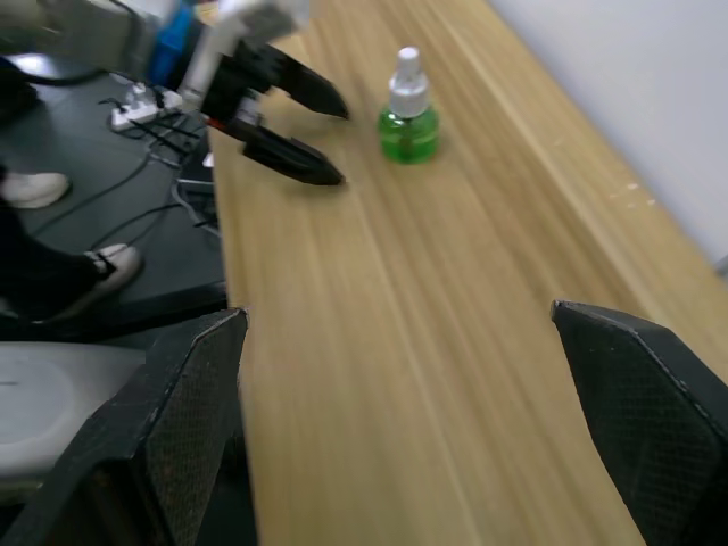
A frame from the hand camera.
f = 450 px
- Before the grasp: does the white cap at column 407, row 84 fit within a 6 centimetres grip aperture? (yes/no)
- yes
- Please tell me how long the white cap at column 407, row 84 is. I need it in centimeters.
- 4.8 centimetres
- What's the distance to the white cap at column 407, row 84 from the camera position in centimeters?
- 32.4 centimetres
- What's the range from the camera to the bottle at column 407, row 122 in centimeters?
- 34.2 centimetres
